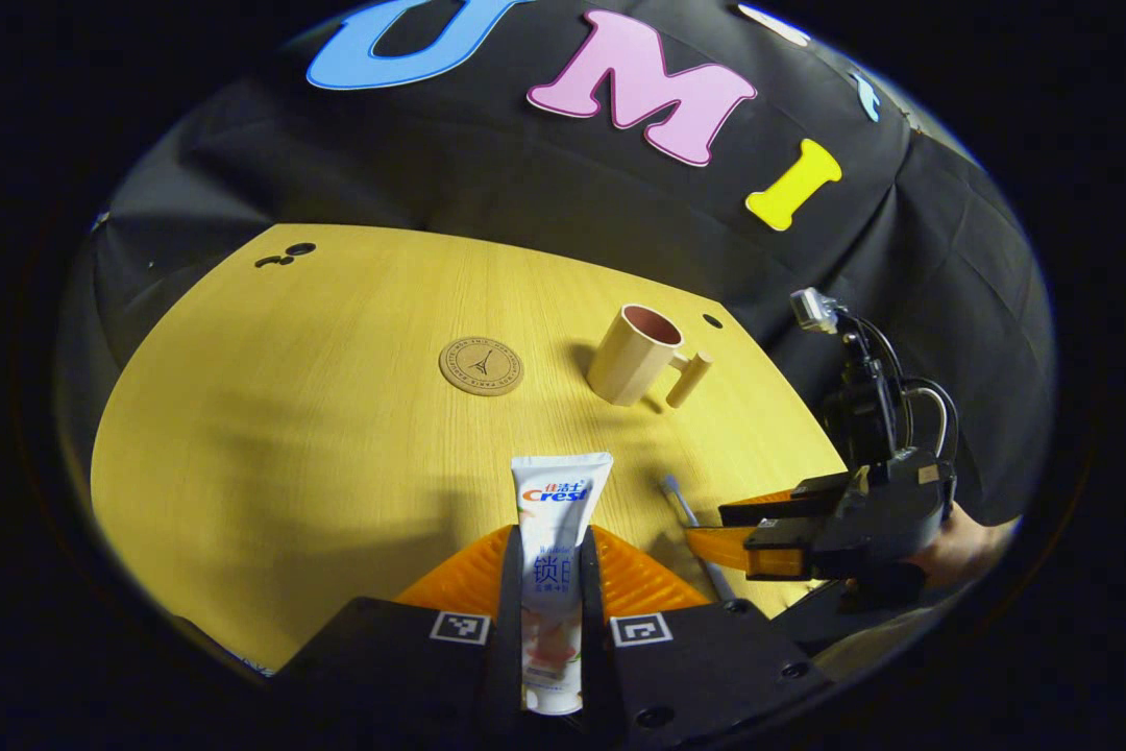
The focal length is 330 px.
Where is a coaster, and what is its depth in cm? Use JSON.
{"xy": [482, 366], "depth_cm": 35.2}
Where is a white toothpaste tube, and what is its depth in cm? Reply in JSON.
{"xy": [552, 543], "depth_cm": 12.1}
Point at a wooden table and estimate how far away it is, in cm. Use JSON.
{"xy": [307, 417], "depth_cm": 22.9}
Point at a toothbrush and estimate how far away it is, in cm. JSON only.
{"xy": [672, 488], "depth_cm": 31.4}
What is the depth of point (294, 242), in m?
0.396
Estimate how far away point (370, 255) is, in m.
0.442
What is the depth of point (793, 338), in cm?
83.2
